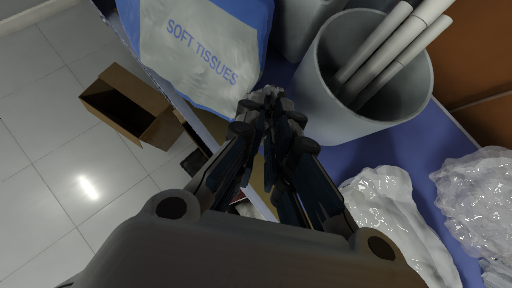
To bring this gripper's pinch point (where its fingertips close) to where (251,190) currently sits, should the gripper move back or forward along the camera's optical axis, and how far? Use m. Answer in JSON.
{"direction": "forward", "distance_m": 0.063}

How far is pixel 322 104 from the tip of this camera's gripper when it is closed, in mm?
54

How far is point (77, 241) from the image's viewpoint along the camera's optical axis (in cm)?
134.8

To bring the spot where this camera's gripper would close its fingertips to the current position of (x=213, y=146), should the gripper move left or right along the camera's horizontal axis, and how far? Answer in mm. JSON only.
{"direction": "left", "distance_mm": 57}

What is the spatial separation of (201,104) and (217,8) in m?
0.086

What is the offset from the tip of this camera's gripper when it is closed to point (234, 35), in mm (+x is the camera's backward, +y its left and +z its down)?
(-11, 26, -83)

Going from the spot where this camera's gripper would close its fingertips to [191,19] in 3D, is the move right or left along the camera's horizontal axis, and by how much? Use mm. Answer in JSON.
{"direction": "left", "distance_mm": 66}

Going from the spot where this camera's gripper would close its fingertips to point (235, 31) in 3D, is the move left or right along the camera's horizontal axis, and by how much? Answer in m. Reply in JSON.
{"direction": "left", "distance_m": 0.025}

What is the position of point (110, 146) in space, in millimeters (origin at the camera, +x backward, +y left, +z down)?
(-1504, 1186, 20)

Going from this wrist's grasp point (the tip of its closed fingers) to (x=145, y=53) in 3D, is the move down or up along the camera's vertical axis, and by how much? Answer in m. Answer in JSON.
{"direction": "up", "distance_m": 0.087}

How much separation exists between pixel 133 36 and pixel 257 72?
0.483 feet

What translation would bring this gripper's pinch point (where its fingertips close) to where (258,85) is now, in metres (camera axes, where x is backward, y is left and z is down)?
(-0.086, 0.004, -0.064)

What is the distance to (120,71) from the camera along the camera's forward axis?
114.5 centimetres

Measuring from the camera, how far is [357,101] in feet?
0.621

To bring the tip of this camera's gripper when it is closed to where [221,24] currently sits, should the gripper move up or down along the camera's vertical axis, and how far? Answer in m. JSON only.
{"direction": "up", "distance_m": 0.095}

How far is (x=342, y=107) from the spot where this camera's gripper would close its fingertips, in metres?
0.062

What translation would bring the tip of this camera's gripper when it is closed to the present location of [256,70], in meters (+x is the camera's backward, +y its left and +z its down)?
(-0.021, 0.007, -0.057)

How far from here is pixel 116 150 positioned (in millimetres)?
1504

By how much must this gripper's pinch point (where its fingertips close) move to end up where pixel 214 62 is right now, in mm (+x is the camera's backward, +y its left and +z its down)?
(-26, 46, -66)

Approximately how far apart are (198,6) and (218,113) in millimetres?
95
